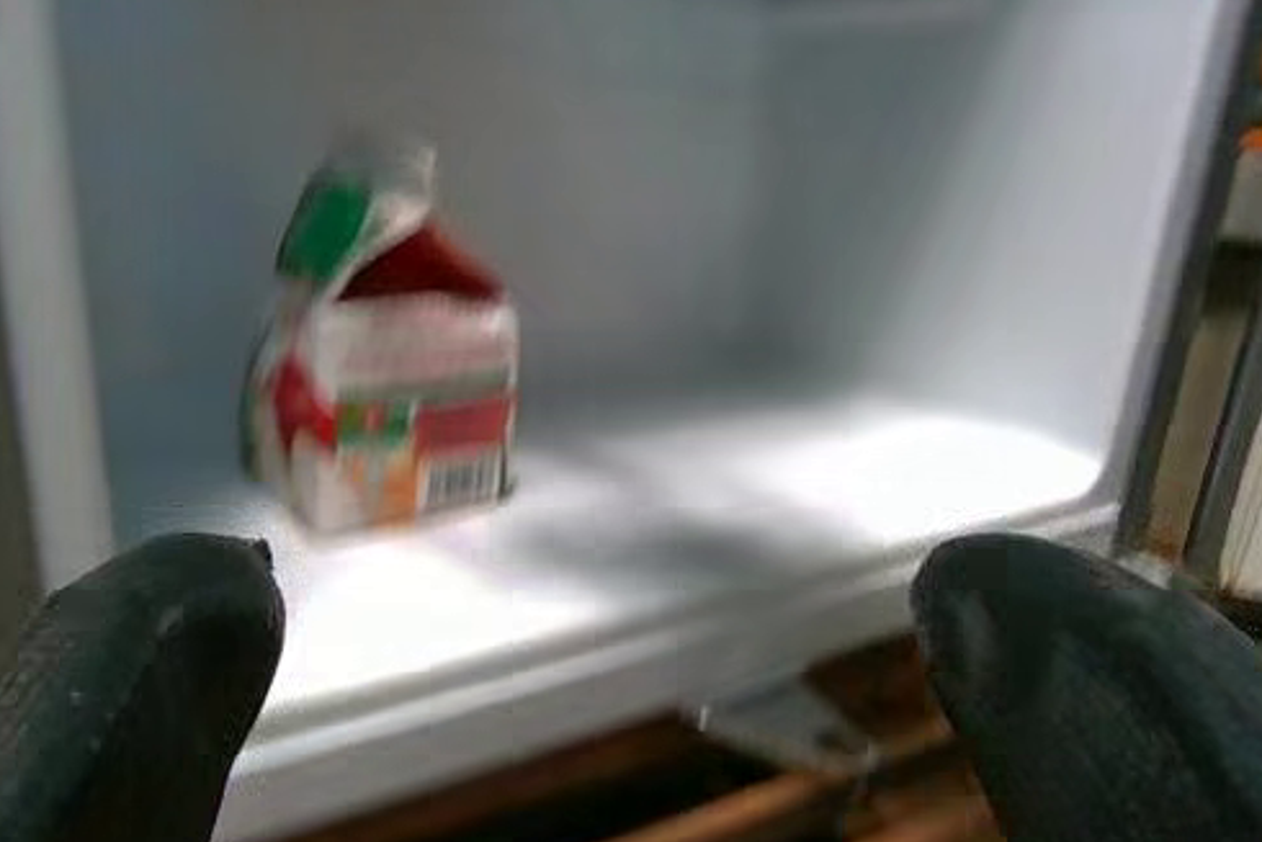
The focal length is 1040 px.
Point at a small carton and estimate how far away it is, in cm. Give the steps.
Position in the image: (385, 377)
Edges: (381, 142), (381, 523)
Size in the image = 523 - 142 = 381 px
Physical size ~ 12.0 cm
Depth = focal length * physical size / size in the image = 1040 * 12.0 / 381 = 32.8 cm
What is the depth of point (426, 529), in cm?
32.5
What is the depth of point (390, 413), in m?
0.325
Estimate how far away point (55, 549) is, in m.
0.217
